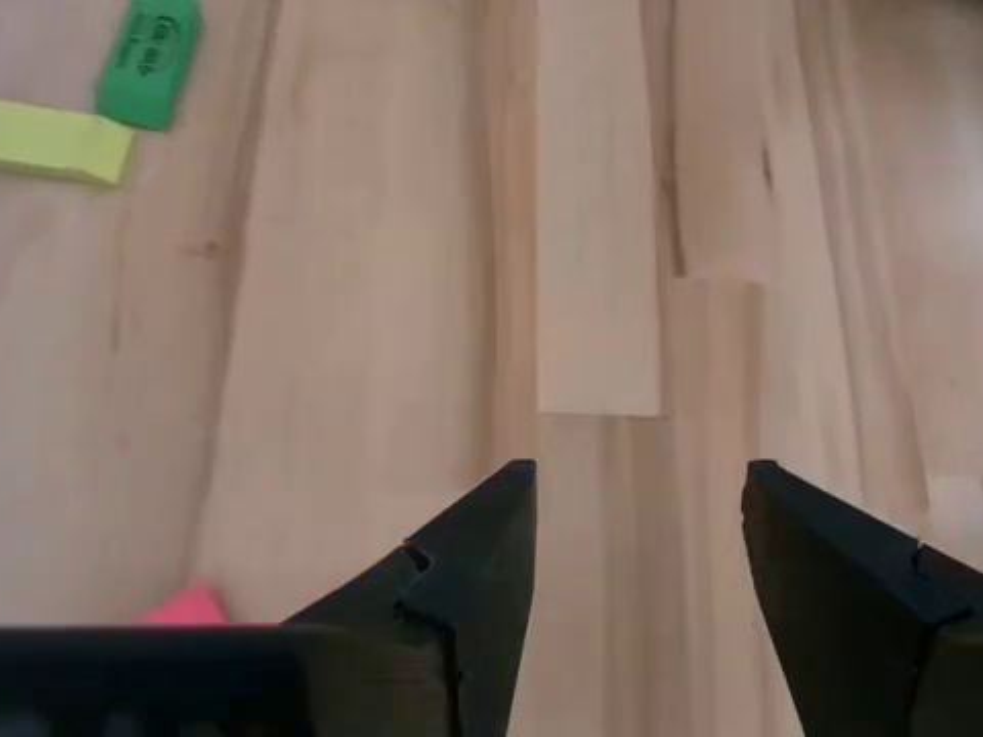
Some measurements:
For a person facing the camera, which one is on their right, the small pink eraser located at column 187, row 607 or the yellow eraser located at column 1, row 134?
the yellow eraser
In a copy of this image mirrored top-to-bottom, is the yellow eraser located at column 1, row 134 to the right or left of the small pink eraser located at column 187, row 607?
left
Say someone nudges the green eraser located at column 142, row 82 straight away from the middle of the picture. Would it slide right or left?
left
